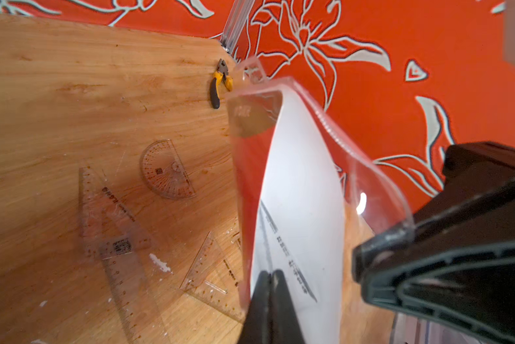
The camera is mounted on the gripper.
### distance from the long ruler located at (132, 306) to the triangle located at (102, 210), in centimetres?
10.2 cm

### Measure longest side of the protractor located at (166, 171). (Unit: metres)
0.088 m

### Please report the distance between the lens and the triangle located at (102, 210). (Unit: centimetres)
24.6 cm

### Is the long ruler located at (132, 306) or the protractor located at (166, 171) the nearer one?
The long ruler

